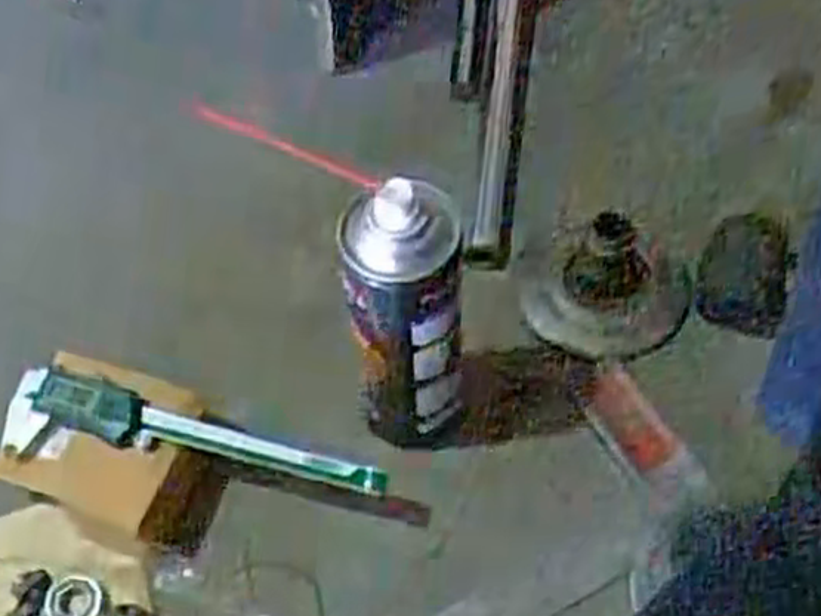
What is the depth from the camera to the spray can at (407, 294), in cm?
61.8
